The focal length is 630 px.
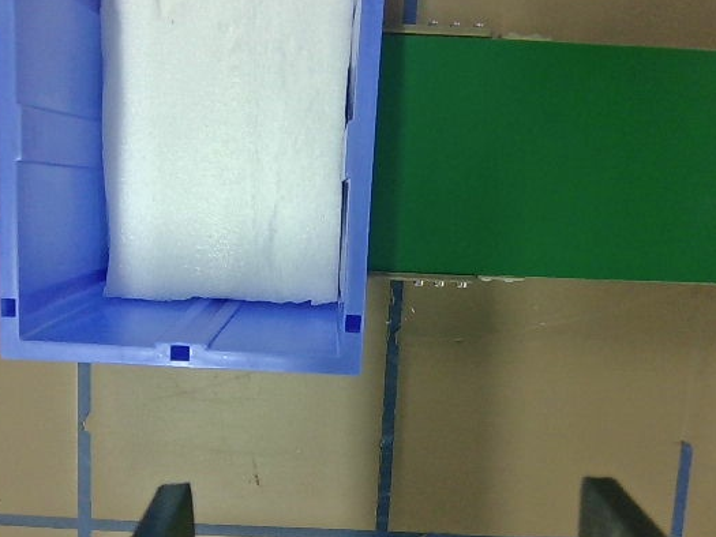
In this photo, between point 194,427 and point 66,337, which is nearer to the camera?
point 66,337

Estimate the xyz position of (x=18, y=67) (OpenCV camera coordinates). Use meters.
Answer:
(-0.180, -0.107, 0.329)

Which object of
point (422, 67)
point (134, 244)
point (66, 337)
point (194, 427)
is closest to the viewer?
point (66, 337)

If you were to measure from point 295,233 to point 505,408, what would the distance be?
0.22m

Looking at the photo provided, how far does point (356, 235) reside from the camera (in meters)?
0.35

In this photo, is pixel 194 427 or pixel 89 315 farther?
pixel 194 427

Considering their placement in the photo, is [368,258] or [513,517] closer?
[368,258]

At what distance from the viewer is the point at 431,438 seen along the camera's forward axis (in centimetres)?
50.5

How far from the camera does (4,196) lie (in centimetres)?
33.2

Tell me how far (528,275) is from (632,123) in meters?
0.12

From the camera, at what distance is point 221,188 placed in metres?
0.44

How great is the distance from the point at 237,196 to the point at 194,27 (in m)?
0.12

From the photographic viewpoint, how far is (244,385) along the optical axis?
49.3 centimetres

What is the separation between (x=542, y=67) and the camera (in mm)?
401

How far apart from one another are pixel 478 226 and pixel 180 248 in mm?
205

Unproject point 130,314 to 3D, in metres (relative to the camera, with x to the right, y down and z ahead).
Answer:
(-0.152, 0.031, 0.416)

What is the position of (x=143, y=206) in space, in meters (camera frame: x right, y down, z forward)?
(-0.150, -0.043, 0.437)

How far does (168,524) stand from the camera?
0.12 metres

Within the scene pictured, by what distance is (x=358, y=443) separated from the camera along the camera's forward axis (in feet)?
1.65

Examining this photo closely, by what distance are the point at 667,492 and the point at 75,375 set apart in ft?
1.58

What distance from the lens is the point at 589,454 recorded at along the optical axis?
0.51 m

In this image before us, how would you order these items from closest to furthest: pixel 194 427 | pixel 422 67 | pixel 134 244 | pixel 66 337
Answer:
1. pixel 66 337
2. pixel 422 67
3. pixel 134 244
4. pixel 194 427

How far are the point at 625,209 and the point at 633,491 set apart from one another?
0.25 metres
